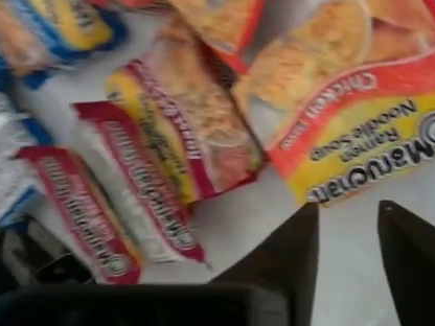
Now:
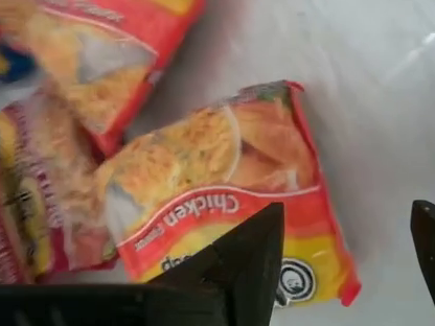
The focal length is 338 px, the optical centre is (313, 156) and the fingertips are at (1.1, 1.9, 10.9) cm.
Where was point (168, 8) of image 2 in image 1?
out of view
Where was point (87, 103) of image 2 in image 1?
[217, 28]
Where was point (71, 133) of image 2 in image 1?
[198, 65]
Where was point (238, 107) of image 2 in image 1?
out of view
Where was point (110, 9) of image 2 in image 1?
out of view
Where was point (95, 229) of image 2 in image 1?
[236, 147]
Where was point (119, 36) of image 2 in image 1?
out of view
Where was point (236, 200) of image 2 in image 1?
[372, 75]
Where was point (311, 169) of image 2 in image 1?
out of view
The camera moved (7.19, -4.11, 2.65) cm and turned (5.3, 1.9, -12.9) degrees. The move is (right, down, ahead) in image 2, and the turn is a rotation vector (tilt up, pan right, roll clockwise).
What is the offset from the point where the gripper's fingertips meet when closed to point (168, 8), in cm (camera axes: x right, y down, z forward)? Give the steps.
Same point in image 1: out of view, so can't triangulate
Depth ≈ 16.9 cm
Right of the camera = (x - centre x) × depth / focal length = (168 - 313) × 16.9 / 338 = -7.2 cm
Down from the camera = (y - centre y) × depth / focal length = (8 - 156) × 16.9 / 338 = -7.4 cm
From the fingertips = (right, down, depth) - fingertips = (-7.2, -7.4, 16.9) - (1.1, 1.9, 10.9) = (-8.3, -9.3, 6.0) cm
Would closing now pinch that exact spot? no
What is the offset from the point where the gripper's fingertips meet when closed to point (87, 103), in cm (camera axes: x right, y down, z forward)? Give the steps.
Same point in image 1: (217, 28)
Lens distortion: small
With the camera's turn undone = (217, 28) rotated by (-5.3, -1.9, 12.9) degrees = (235, 43)
Parallax in x = 235 - 87 = 148 px
Pixels from centre = 235 - 313 = -78 px
Depth = (focal length × move right - pixels from centre × move ahead) / parallax = (338 × 7.19 - (-78) × 2.65) / 148 = (2430.22 - (-206.7)) / 148 = 2636.92 / 148 = 17.8 cm
Right of the camera ≈ -12.1 cm
Down from the camera ≈ -2.8 cm
From the fingertips = (right, down, depth) - fingertips = (-12.1, -2.8, 17.8) - (1.1, 1.9, 10.9) = (-13.2, -4.7, 6.9) cm
Would closing now pinch that exact spot? no
